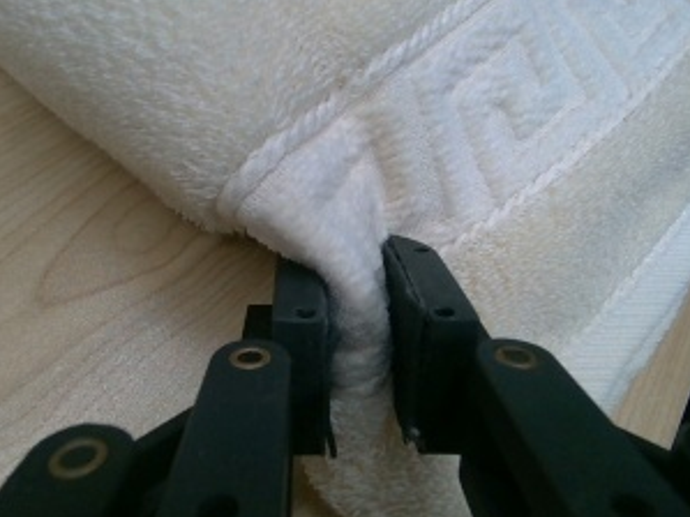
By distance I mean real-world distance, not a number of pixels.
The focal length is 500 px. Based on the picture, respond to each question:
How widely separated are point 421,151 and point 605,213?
0.163 feet

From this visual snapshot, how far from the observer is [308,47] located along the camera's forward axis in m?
0.095

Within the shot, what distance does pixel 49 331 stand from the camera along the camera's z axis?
9.8 cm

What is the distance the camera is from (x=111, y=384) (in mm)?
97

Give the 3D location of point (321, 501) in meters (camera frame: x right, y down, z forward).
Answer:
(-0.004, 0.041, 0.085)

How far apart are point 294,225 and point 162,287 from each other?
0.041m

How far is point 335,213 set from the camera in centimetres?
9.0

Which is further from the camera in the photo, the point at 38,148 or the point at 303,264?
the point at 38,148

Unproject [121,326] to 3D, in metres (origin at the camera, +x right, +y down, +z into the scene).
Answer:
(-0.048, 0.015, 0.103)

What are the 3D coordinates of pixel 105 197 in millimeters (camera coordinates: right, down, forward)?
(-57, -15, 115)

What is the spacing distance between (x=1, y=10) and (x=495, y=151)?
10.0cm

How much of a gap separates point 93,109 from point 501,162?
0.084 meters

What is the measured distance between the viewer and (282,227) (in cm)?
8.6

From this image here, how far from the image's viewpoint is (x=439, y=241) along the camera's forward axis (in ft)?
0.334

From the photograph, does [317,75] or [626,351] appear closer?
[317,75]

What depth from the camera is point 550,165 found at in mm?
117

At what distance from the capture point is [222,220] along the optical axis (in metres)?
0.100

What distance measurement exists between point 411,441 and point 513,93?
83 millimetres

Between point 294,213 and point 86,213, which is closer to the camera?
point 294,213

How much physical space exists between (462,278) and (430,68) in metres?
0.045

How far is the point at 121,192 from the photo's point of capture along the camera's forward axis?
0.116m
